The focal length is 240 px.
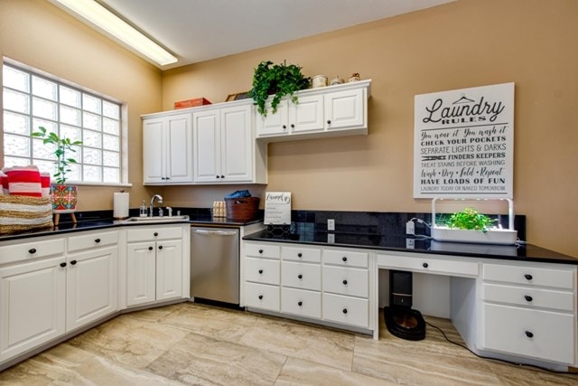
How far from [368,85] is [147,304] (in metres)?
3.14

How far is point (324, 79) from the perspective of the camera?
2.54m

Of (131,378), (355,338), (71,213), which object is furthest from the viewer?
(71,213)

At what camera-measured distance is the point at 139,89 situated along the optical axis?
330 centimetres

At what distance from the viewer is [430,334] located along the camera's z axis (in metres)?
2.10

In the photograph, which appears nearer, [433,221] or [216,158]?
[433,221]

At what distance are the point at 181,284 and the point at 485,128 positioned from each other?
3431 millimetres

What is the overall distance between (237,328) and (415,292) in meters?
1.79

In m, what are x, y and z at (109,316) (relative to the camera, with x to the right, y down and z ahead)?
(-1.74, 1.20, 2.35)

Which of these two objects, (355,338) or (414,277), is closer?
(355,338)

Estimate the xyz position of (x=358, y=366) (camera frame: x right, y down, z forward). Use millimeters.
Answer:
(492, 1236, 1725)

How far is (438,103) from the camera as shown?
2.36 metres

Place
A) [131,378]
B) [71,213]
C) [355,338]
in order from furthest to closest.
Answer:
1. [71,213]
2. [355,338]
3. [131,378]

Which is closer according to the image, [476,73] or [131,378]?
[131,378]

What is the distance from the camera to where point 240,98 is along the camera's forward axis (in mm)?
2959

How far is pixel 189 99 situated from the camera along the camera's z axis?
3.32 metres

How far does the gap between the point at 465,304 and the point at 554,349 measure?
507 mm

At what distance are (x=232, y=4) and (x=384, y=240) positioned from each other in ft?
8.90

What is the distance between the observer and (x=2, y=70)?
2.08 meters

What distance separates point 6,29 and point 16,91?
51cm

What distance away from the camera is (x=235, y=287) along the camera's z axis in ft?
8.18

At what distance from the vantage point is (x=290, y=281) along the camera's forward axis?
2.27 m

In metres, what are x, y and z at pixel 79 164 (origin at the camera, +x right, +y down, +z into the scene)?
(-2.38, -0.33, 2.75)
